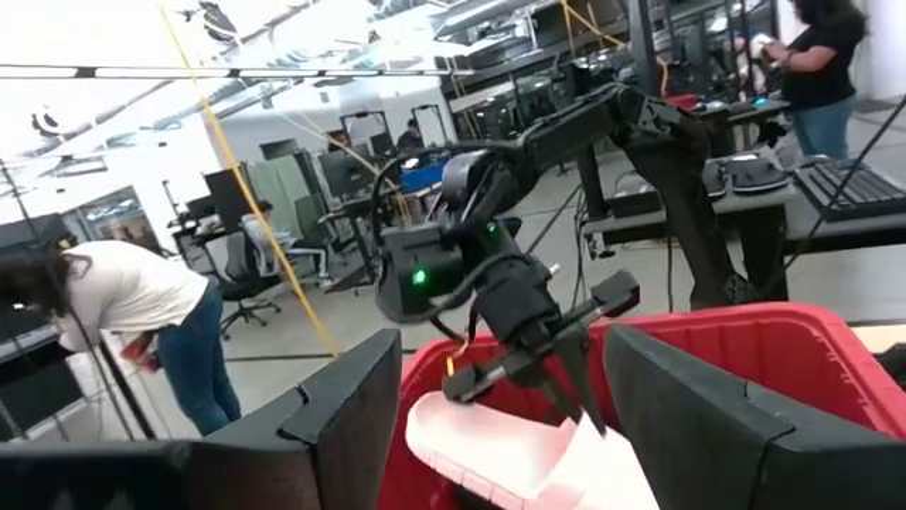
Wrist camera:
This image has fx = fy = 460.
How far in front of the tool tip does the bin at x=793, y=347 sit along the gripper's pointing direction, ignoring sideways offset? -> 11 inches
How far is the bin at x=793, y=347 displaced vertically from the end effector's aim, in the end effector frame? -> 7 inches down
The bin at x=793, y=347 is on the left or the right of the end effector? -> right
